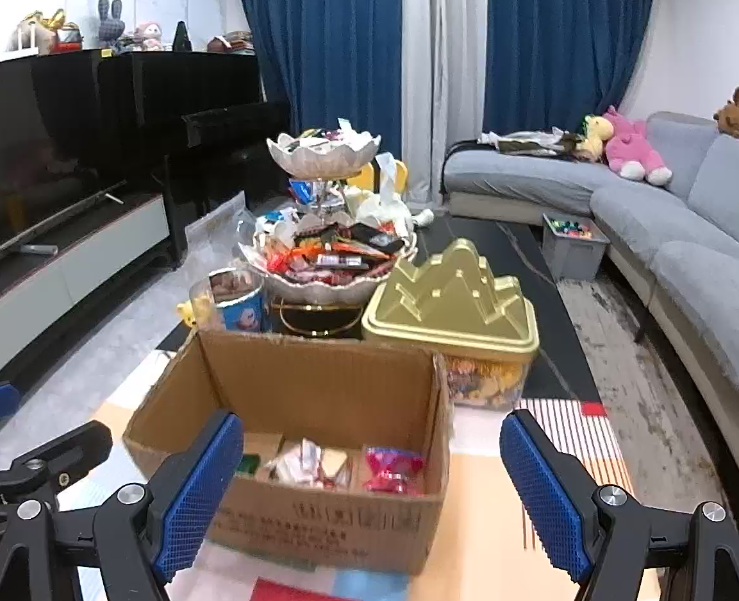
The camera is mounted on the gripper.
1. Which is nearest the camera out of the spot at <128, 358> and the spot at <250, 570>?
the spot at <250, 570>
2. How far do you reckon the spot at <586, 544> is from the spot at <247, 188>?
219.8 cm
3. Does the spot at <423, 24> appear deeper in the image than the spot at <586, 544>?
yes
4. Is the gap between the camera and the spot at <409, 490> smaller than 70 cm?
yes
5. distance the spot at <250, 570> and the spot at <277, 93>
287.8 cm
